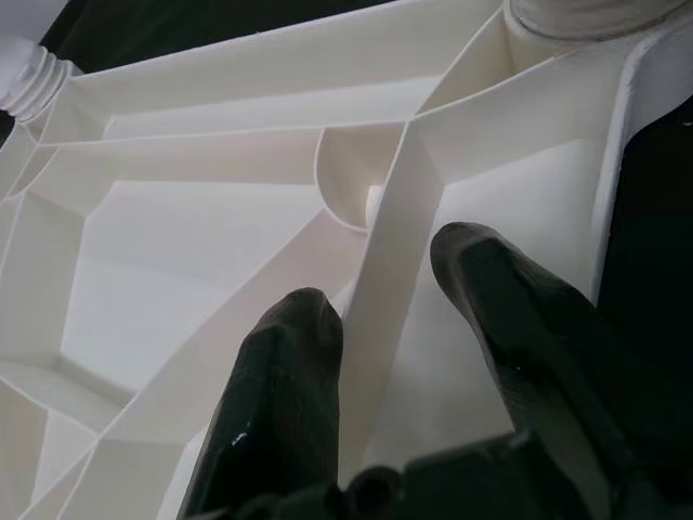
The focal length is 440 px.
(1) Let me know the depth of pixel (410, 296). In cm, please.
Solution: About 13.5 centimetres from the camera.
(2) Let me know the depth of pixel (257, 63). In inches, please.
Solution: It's roughly 7.9 inches from the lens.
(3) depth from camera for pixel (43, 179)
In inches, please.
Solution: The camera is 9.7 inches from pixel (43, 179).
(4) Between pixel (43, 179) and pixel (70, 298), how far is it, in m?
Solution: Around 0.069 metres, point to point.
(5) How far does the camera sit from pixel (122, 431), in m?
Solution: Looks like 0.141 metres.
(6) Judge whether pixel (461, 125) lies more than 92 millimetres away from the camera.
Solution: yes
